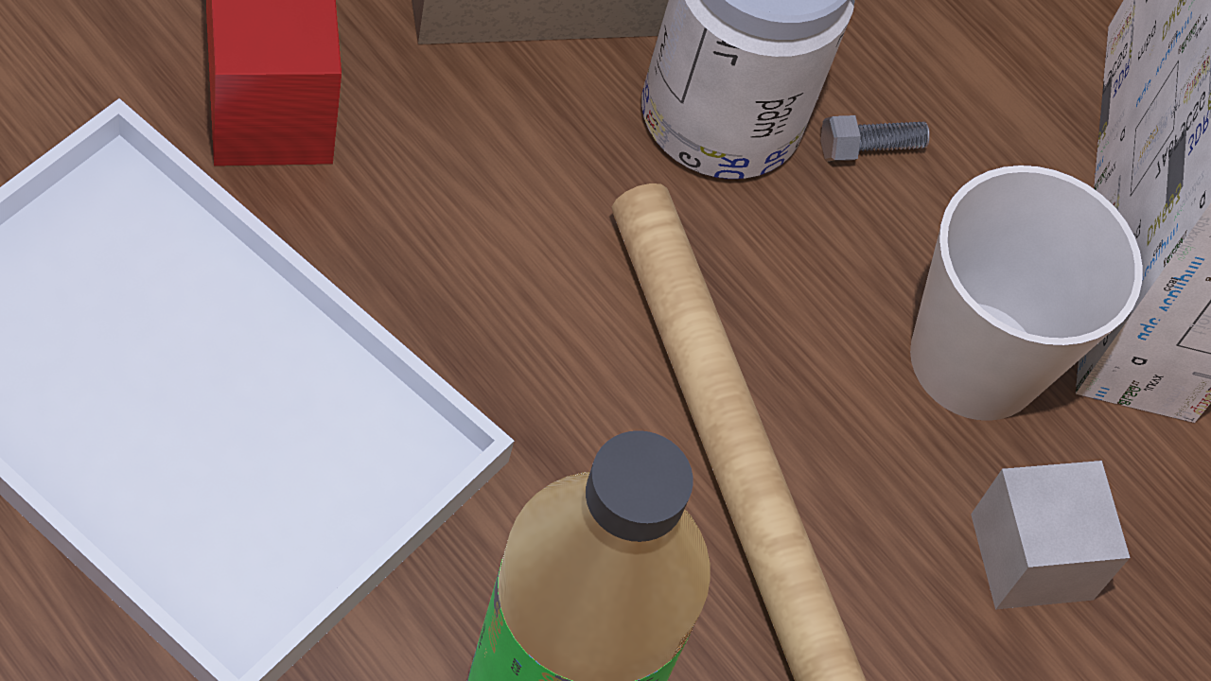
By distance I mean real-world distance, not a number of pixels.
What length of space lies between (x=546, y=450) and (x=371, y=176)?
143 mm

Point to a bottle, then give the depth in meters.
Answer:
[600, 573], 0.693 meters

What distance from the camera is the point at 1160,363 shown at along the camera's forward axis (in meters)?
0.928

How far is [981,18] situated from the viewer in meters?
1.051

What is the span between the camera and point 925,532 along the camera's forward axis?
3.008 feet

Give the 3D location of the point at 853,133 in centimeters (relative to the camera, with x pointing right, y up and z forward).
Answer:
(10.6, 8.8, 98.5)

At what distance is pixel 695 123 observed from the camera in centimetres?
95.2

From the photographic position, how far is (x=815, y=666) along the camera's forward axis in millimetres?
856

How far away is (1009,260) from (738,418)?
0.454 feet

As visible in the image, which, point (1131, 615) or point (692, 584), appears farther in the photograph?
point (1131, 615)

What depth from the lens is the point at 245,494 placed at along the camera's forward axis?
876 millimetres

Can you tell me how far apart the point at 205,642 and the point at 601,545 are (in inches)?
8.63

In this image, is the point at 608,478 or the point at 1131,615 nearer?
the point at 608,478

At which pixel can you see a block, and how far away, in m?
(1049, 534), 0.878 m

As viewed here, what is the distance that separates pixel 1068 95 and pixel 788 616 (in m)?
0.307

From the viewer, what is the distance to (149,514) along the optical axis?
2.841 ft

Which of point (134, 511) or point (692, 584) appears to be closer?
point (692, 584)

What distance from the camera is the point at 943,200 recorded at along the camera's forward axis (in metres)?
0.998

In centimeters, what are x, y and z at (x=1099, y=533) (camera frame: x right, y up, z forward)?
(18.9, -7.4, 88.1)
